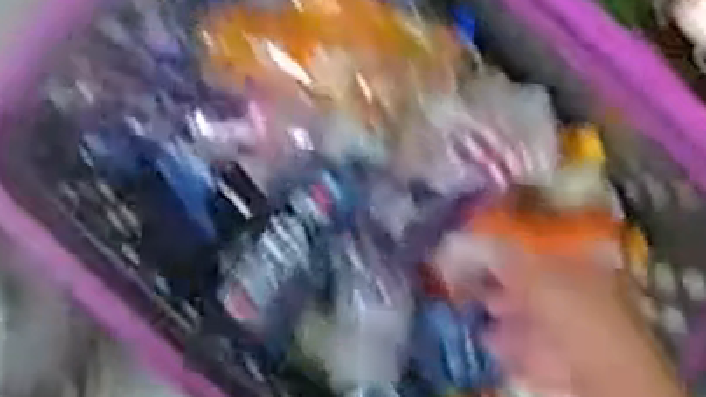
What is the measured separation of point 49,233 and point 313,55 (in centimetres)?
26.2

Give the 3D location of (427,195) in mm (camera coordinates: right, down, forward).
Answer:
(63, -3, 1127)

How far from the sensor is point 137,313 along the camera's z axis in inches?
43.48

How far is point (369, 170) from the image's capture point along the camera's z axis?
1.122m

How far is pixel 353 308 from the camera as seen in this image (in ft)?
3.713

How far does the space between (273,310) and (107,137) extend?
201 millimetres

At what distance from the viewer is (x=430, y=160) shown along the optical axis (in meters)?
1.122

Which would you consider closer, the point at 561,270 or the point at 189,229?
the point at 561,270

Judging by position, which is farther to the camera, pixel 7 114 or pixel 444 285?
pixel 444 285

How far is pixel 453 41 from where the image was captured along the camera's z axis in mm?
1191

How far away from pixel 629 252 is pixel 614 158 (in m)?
0.093

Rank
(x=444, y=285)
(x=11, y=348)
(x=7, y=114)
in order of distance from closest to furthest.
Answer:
(x=7, y=114) < (x=444, y=285) < (x=11, y=348)

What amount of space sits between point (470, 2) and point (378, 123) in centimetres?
15.1

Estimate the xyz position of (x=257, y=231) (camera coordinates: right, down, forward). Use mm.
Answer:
(-80, 28, 1123)

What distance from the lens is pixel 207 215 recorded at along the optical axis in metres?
1.114

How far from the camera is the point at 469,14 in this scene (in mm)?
1191

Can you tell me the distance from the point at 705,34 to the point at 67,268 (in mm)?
547

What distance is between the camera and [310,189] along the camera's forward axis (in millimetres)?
1122

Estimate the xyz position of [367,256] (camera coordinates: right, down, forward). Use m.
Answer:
(0.013, 0.049, 1.129)

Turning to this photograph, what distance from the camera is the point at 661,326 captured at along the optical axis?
1.143m

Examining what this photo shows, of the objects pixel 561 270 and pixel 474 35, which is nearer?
pixel 561 270

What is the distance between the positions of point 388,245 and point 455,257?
6.3cm

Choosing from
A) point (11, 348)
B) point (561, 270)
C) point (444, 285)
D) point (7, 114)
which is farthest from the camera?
point (11, 348)
